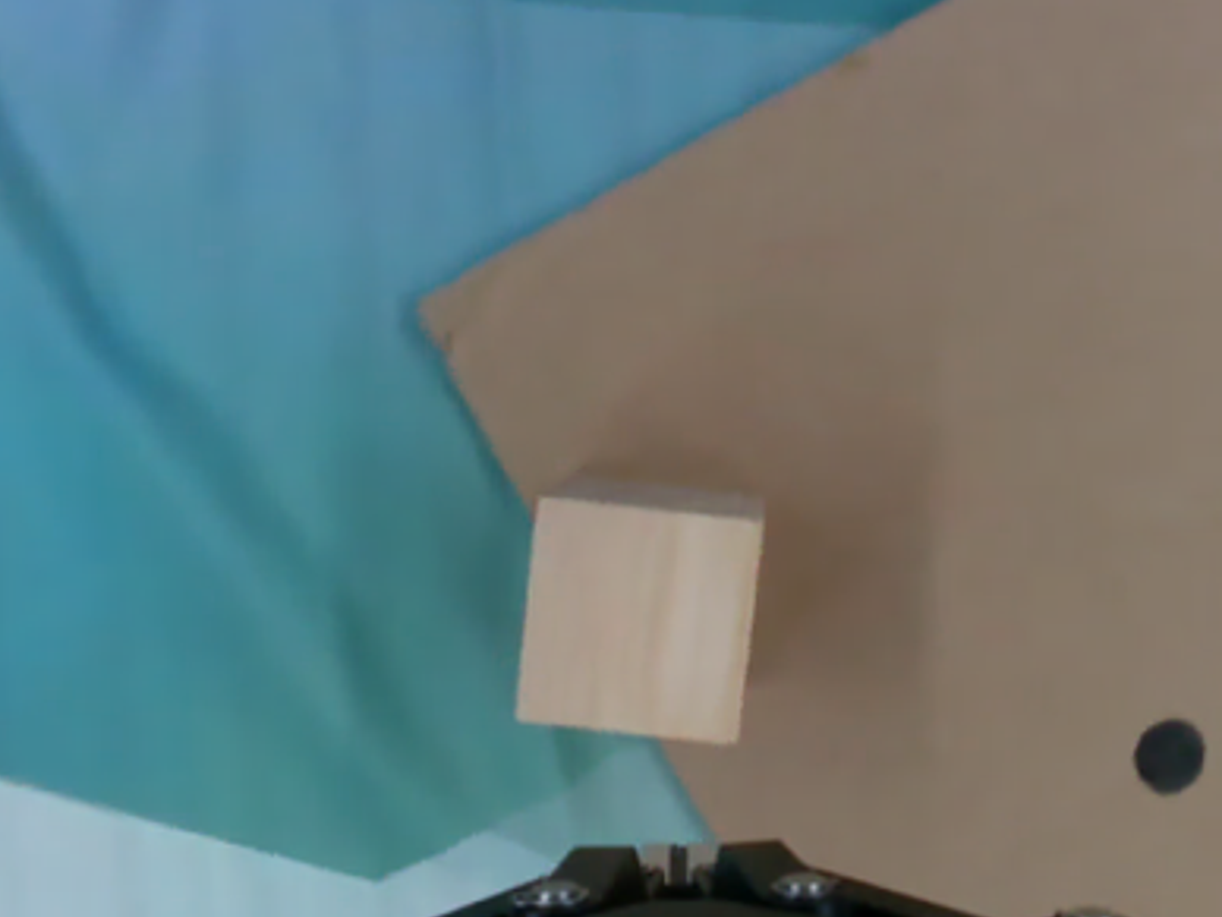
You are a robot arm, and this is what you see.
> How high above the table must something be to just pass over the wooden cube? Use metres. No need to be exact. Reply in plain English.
Its top is 0.06 meters up.
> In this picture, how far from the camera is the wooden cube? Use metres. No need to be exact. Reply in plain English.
Roughly 0.36 meters.
